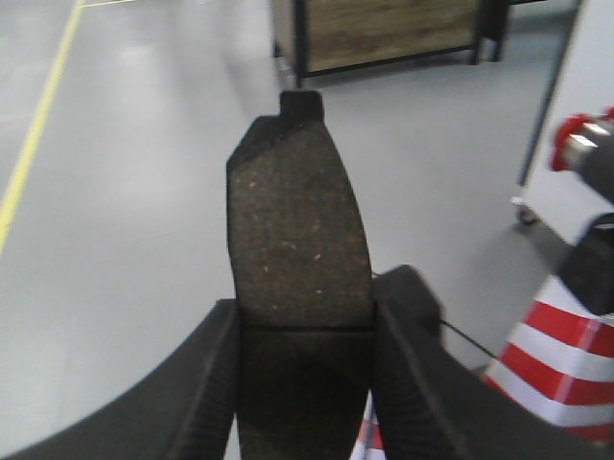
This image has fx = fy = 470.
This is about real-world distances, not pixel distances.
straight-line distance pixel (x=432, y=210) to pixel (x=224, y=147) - 3.3 ft
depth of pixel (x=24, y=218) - 6.1 ft
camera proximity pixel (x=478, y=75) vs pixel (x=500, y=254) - pixel (x=500, y=254)
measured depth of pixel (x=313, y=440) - 0.4 ft
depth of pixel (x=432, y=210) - 5.8 ft
